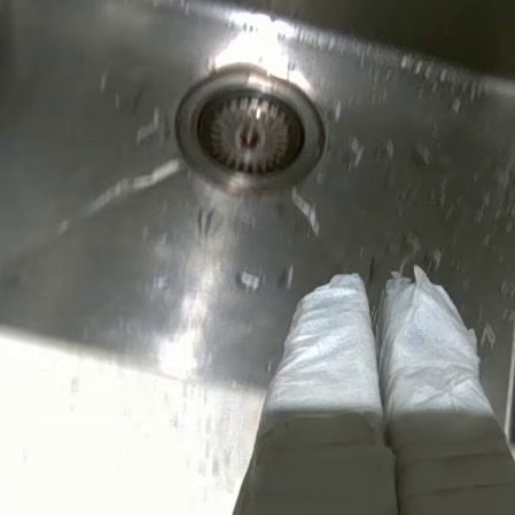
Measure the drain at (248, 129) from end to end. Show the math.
Physical size ≈ 11.9 cm
Edge pixels: (177, 129), (321, 129)
Apparent size = 321 − 177 = 144 px
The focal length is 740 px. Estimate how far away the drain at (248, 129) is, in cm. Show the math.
Depth = focal length × physical size / apparent size = 740 × 11.9 / 144 = 61.2 cm
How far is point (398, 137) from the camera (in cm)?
62.3
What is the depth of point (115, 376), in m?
0.28
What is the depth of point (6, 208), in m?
0.55
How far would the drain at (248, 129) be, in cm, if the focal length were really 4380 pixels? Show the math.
Depth = focal length × physical size / apparent size = 4380 × 11.9 / 144 = 362.0 cm
